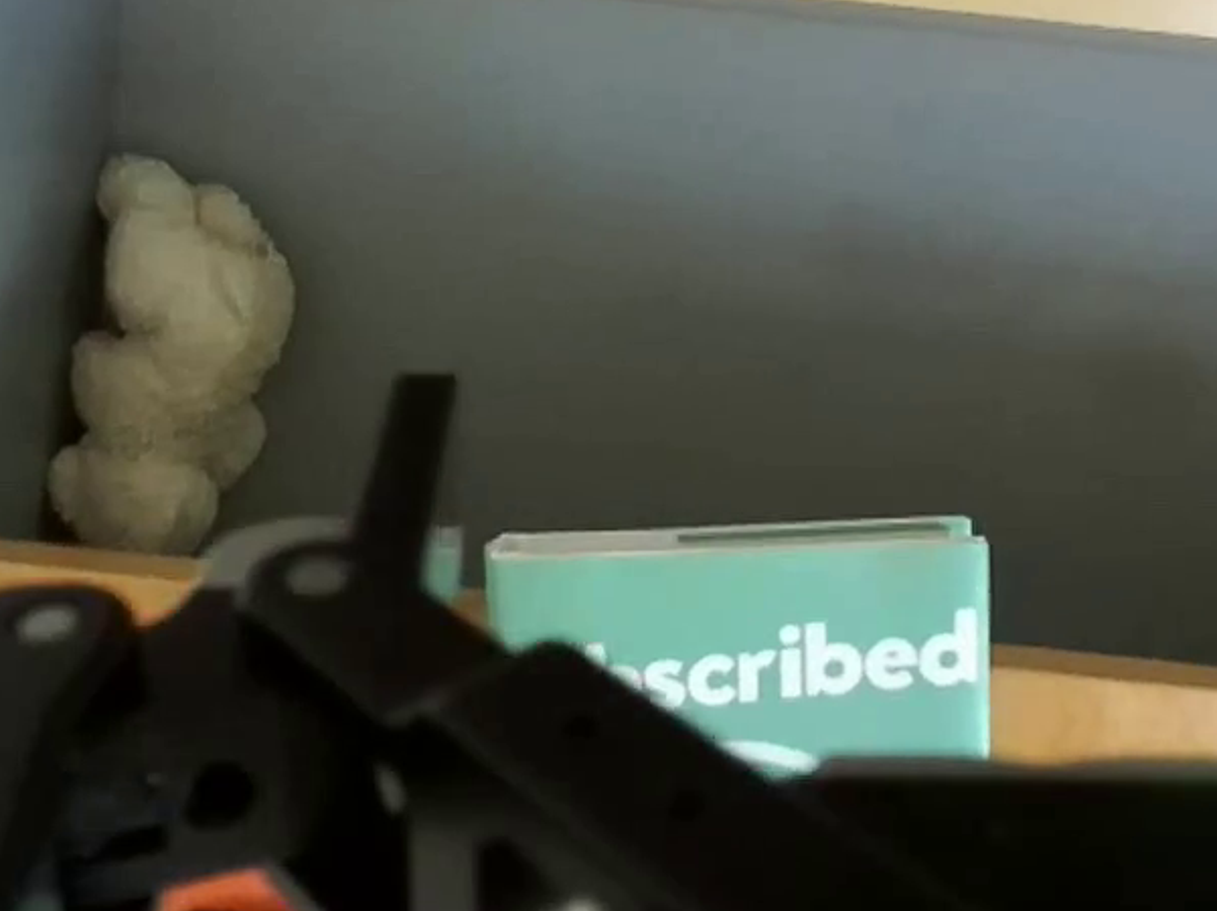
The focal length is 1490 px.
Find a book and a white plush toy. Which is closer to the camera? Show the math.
Book: at (740, 642), depth: about 47.9 cm
White plush toy: at (179, 351), depth: about 66.6 cm
Comparison: 47.9 < 66.6
Answer: book
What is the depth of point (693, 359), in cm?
73.3
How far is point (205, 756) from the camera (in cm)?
11.2
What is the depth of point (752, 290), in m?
0.725
